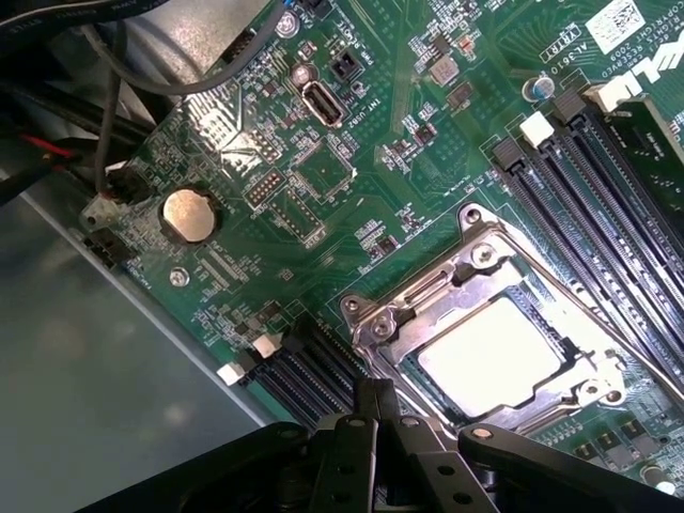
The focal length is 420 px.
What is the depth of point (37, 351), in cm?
18.0
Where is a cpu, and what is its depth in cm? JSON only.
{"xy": [490, 355], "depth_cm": 15.7}
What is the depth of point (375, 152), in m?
0.145
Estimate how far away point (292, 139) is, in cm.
14.7
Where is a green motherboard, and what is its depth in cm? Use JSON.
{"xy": [354, 171], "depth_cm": 14.8}
